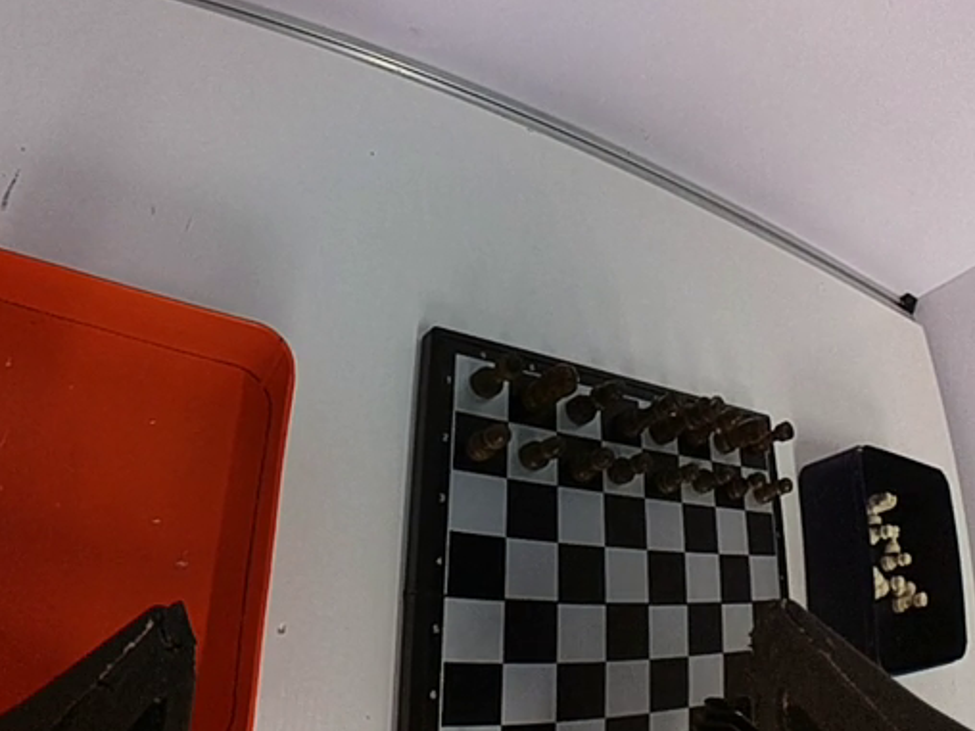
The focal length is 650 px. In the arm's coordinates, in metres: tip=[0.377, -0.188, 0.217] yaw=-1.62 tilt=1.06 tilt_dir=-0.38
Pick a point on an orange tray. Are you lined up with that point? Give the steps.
Orange tray: at (83, 428)
Going straight down, the gripper lands at: (258, 644)
Offset right in the picture ~ -0.082 m
Offset up in the picture ~ 0.082 m
Picture right, in the arm's axes = (cos(yaw), sin(yaw)) = (cos(-1.62), sin(-1.62)) = (-0.049, -0.999)
Picture up, in the arm's axes = (-sin(yaw), cos(yaw)) = (0.999, -0.049)
Move = offset right * picture right + offset up * picture up = -0.082 * (-0.049, -0.999) + 0.082 * (0.999, -0.049) = (0.086, 0.078) m
Target = tip + move = (0.377, -0.188) + (0.086, 0.078) = (0.463, -0.110) m
Distance to move = sqrt(0.086**2 + 0.078**2) = 0.116 m
Lined up (within 0.02 m)? 0.116 >= 0.02, so no
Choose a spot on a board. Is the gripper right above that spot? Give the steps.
Board: at (578, 614)
Going straight down, the gripper lands at: (258, 644)
Offset right in the picture ~ 0.170 m
Offset up in the picture ~ 0.021 m
Picture right, in the arm's axes = (cos(yaw), sin(yaw)) = (cos(-1.62), sin(-1.62)) = (-0.049, -0.999)
Picture up, in the arm's axes = (-sin(yaw), cos(yaw)) = (0.999, -0.049)
Move = offset right * picture right + offset up * picture up = 0.170 * (-0.049, -0.999) + 0.021 * (0.999, -0.049) = (0.013, -0.171) m
Target = tip + move = (0.377, -0.188) + (0.013, -0.171) = (0.390, -0.359) m
Distance to move = sqrt(0.013**2 + (-0.171)**2) = 0.171 m
Lined up (within 0.02 m)? 0.171 >= 0.02, so no
